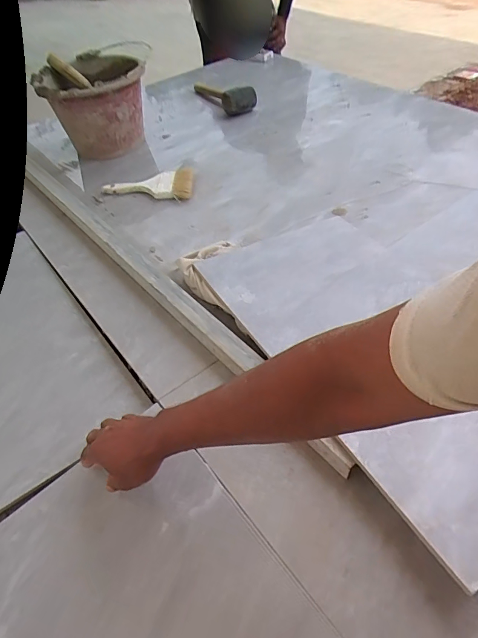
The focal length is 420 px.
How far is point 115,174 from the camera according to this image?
3.538ft

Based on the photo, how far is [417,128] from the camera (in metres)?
1.129

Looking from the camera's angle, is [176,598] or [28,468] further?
[28,468]

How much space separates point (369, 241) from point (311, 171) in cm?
31.7

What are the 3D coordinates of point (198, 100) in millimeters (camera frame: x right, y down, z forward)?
(-134, -730, 1418)

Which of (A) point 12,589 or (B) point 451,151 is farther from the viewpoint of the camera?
(B) point 451,151

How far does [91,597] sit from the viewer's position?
1.580 ft

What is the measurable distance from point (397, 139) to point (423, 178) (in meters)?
0.187

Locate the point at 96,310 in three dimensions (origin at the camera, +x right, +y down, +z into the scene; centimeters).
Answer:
(-26.2, -1.6, 78.1)

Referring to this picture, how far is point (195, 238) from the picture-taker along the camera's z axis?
89.7 centimetres

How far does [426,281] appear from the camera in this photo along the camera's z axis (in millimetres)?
742

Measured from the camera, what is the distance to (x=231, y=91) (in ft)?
4.279

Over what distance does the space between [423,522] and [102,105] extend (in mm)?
1116

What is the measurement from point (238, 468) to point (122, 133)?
0.968 meters

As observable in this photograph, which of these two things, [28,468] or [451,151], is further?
[451,151]

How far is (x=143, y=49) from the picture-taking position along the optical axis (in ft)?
3.912

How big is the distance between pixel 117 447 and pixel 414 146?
102.8 centimetres

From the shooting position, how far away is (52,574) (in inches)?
19.95

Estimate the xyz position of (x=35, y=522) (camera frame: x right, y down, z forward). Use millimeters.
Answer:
(-263, 263, 550)

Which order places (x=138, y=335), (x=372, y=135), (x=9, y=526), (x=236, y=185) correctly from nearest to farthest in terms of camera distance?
(x=9, y=526), (x=138, y=335), (x=236, y=185), (x=372, y=135)

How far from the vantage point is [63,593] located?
49.1cm

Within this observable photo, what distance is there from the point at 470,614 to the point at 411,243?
1.975 feet

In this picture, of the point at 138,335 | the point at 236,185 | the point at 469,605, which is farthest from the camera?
the point at 236,185
